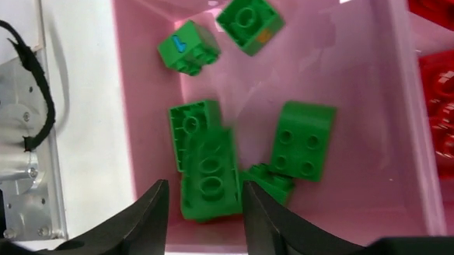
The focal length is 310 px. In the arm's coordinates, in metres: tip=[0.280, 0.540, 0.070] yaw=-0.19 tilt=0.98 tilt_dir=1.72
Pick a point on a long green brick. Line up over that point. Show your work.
Long green brick: at (209, 172)
Where the gripper would land: (230, 181)
Error right in the picture ≈ -0.012 m
Error up in the picture ≈ 0.005 m
Picture right, in the arm's axes = (cos(yaw), sin(yaw)) = (cos(-0.19), sin(-0.19)) = (0.982, -0.189)
Picture up, in the arm's axes = (-sin(yaw), cos(yaw)) = (0.189, 0.982)
Move = error right * picture right + error up * picture up = -0.012 * (0.982, -0.189) + 0.005 * (0.189, 0.982) = (-0.011, 0.007) m
New position = tip + move = (0.280, 0.540) + (-0.011, 0.007) = (0.269, 0.547) m
Length of the move = sqrt((-0.011)^2 + 0.007^2) = 0.013 m
Already lined up (within 0.02 m)? 0.013 < 0.02, so yes
